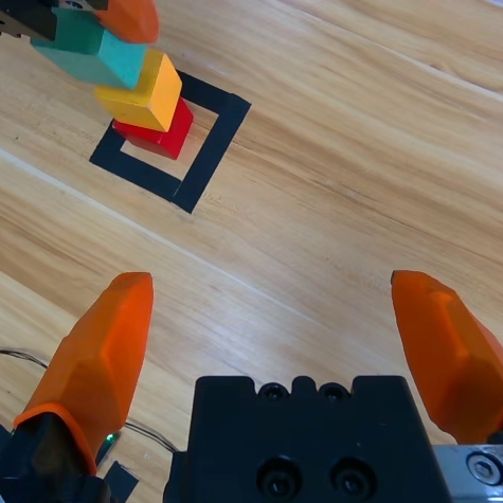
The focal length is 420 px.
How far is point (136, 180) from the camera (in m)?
0.343
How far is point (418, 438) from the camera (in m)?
0.070
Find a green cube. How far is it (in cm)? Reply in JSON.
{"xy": [85, 50], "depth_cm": 20.2}
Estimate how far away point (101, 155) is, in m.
0.349
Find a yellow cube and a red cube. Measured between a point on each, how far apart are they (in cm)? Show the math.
Yellow cube: at (146, 106), depth ~ 26.0 cm
Red cube: at (165, 143), depth ~ 31.2 cm
Offset across the image ~ 0.9 cm
Depth offset = 31.2 - 26.0 = 5.2 cm
Total distance = sqrt(offset across the image**2 + depth offset**2) = sqrt(0.9**2 + 5.2**2) = 5.3 cm
